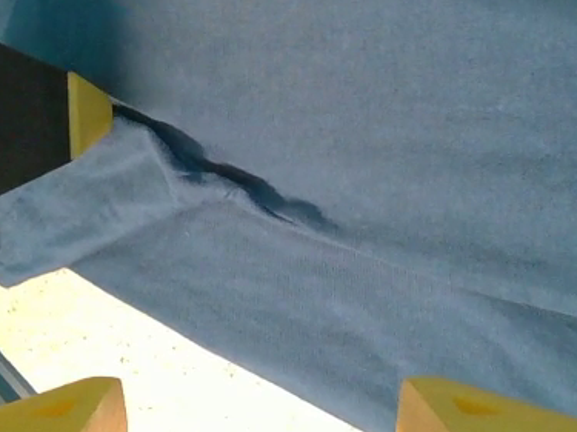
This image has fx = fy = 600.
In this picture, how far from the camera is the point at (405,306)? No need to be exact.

approximately 229 mm

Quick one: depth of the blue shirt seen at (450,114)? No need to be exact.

approximately 211 mm

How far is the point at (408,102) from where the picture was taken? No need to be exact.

approximately 219 mm

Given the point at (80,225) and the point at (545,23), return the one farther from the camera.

the point at (80,225)

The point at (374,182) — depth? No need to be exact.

approximately 230 mm

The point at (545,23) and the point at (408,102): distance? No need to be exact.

approximately 51 mm

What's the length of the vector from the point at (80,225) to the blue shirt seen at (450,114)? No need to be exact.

approximately 213 mm

